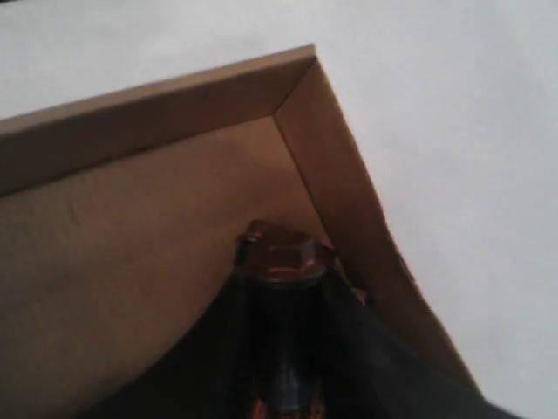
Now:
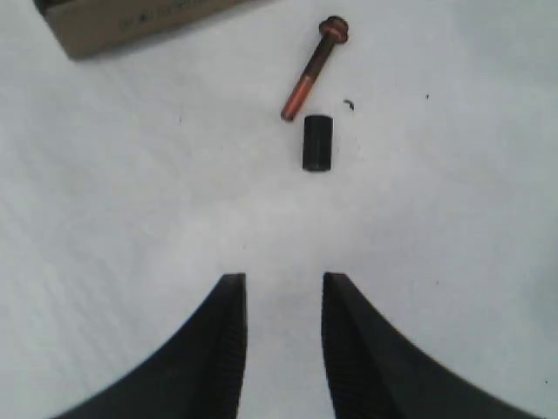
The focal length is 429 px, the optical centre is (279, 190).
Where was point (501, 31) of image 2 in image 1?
out of view
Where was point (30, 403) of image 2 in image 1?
out of view
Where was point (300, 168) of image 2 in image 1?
out of view
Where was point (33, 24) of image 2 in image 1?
out of view
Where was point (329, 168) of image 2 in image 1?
out of view
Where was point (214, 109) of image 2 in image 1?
out of view
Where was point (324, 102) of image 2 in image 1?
out of view
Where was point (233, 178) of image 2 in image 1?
out of view
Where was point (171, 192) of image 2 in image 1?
out of view
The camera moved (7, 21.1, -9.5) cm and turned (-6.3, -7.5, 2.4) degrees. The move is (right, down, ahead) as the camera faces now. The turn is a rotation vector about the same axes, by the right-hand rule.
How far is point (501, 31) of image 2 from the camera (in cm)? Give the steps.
Match in image 1: out of view, so can't triangulate
Depth by eye ≈ 30.9 cm
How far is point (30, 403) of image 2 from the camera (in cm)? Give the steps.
Match in image 1: out of view, so can't triangulate
Depth by eye ≈ 21.6 cm
